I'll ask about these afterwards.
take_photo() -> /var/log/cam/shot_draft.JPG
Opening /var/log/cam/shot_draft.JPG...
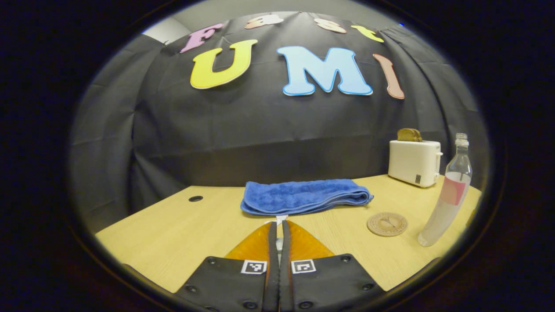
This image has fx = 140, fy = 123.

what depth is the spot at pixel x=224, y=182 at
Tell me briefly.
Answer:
Approximately 57.6 centimeters.
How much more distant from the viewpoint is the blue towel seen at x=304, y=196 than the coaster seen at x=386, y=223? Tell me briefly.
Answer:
The blue towel seen at x=304, y=196 sits 17.4 centimeters further back.
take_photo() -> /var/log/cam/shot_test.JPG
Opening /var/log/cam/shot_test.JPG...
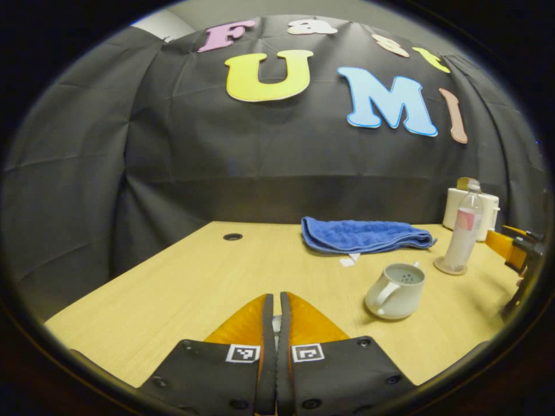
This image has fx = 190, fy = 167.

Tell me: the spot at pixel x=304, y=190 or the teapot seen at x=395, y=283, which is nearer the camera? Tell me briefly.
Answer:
The teapot seen at x=395, y=283 is closer.
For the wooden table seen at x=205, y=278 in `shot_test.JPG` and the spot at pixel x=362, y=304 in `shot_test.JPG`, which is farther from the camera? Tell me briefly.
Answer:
It would be the wooden table seen at x=205, y=278 in `shot_test.JPG`.
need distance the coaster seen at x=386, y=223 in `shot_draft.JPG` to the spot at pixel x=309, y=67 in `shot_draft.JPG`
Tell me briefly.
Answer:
About 64.3 centimeters, straight-line.
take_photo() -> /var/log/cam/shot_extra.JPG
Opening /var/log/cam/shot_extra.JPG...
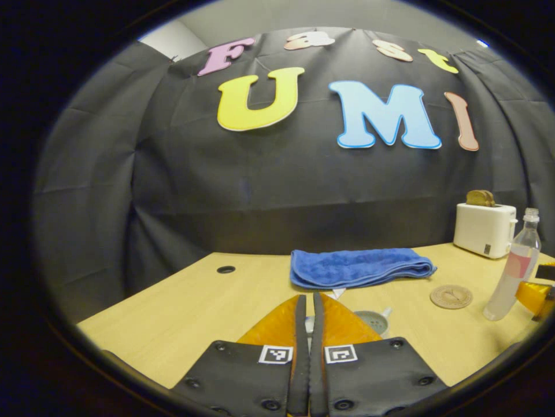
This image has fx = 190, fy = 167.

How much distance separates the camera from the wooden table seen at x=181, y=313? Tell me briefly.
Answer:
About 28.2 centimeters.
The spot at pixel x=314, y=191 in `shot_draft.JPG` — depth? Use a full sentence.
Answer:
The camera is 39.1 centimeters from the spot at pixel x=314, y=191 in `shot_draft.JPG`.
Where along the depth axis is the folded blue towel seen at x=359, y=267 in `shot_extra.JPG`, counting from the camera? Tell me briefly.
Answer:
Its depth is about 39.1 centimeters.
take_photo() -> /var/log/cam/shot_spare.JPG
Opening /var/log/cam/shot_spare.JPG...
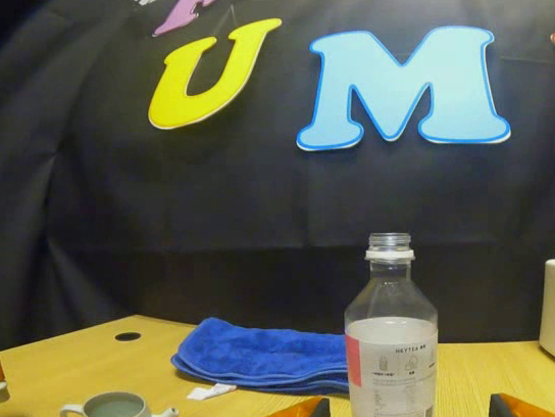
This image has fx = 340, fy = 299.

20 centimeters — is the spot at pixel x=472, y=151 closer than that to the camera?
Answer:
Nope
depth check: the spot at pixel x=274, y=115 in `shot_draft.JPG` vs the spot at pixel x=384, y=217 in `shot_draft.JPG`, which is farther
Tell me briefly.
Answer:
the spot at pixel x=274, y=115 in `shot_draft.JPG`
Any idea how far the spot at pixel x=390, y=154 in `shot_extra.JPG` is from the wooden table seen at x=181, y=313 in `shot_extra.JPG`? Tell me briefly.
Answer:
About 74.2 centimeters.
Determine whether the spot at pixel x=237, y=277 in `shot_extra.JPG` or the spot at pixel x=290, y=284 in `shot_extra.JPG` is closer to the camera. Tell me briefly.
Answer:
Pretty sure it's the spot at pixel x=290, y=284 in `shot_extra.JPG`.
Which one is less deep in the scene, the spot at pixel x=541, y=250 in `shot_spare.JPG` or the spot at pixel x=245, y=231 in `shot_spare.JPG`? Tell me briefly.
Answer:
Pretty sure it's the spot at pixel x=541, y=250 in `shot_spare.JPG`.
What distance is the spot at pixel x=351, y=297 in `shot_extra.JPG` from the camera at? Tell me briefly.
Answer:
Approximately 31.6 centimeters.
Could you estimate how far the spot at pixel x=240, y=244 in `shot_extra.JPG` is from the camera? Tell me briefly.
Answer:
I'd say 66.2 centimeters.
